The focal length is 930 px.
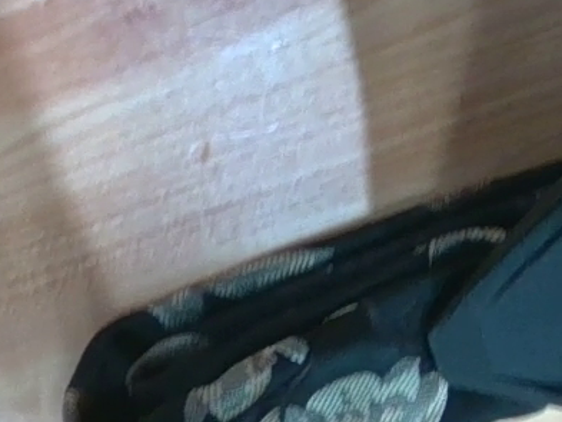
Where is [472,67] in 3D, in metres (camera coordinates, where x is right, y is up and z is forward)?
(0.030, 0.022, 0.159)

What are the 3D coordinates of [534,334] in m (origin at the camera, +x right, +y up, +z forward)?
(0.036, -0.018, 0.141)

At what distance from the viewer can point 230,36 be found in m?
0.14

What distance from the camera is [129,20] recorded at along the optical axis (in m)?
0.14

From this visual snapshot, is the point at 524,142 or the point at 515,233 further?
the point at 524,142

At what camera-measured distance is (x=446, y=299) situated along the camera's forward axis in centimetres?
15.3

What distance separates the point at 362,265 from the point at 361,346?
15 mm

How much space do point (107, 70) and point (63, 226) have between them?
25 millimetres

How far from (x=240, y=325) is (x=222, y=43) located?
0.144ft

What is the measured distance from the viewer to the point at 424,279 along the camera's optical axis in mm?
153

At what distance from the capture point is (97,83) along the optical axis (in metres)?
0.14

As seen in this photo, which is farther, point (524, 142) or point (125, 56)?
point (524, 142)

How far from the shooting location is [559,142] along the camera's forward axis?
0.552ft

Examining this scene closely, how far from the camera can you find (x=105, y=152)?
144mm

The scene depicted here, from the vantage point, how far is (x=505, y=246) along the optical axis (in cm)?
13.9

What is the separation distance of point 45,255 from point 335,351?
0.159 feet
